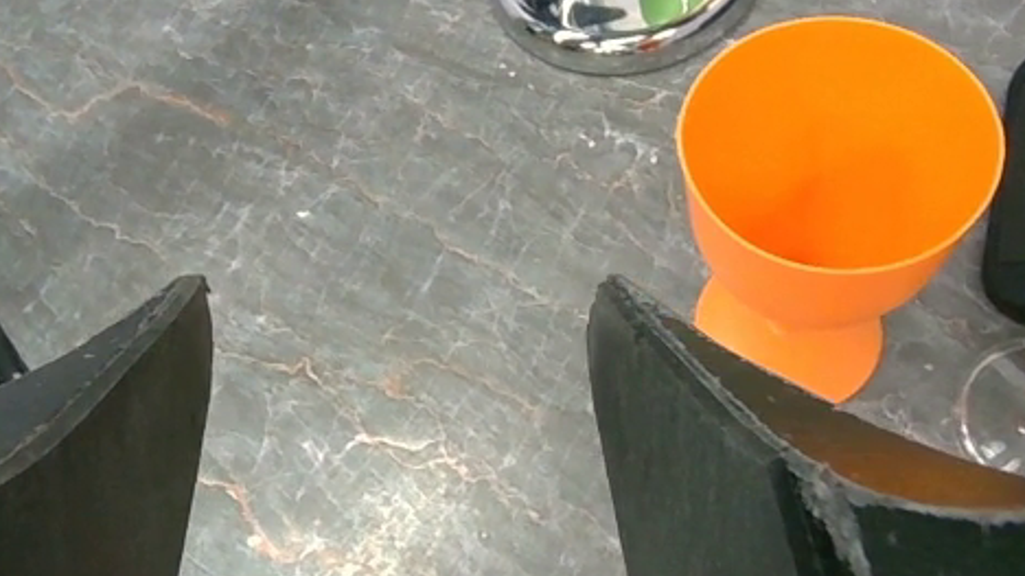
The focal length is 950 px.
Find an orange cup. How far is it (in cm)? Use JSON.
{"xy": [842, 145], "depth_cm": 31.8}
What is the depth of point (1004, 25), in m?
0.439
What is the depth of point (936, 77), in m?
0.270
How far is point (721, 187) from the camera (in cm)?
31.4
